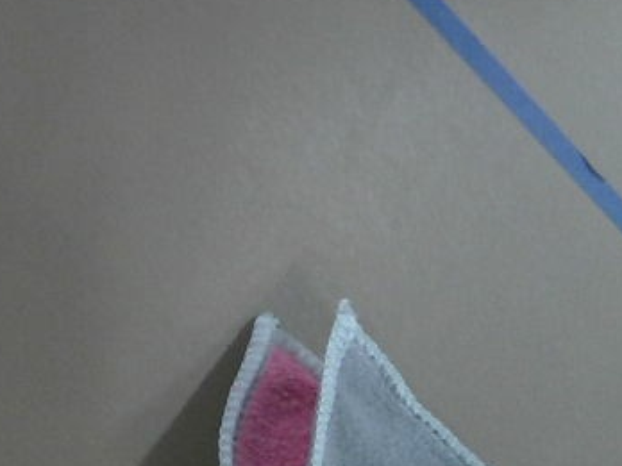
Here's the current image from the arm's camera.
Can you tell how far point (133,359) is from the camera?
A: 20.2 centimetres
B: 10.3 centimetres
C: 5.3 centimetres
Answer: A
the depth at point (106,233)?
A: 9.9 centimetres
B: 20.3 centimetres
Answer: B
Distance of point (378,143) from the lens?
A: 25.3 centimetres
B: 40.8 centimetres
Answer: A
Please compare point (238,125) and point (501,256) and say which is nearer to the camera.
A: point (501,256)
B: point (238,125)
Answer: B
What's the camera depth reading for point (72,377)?
A: 19.3 centimetres
B: 27.0 centimetres
Answer: A
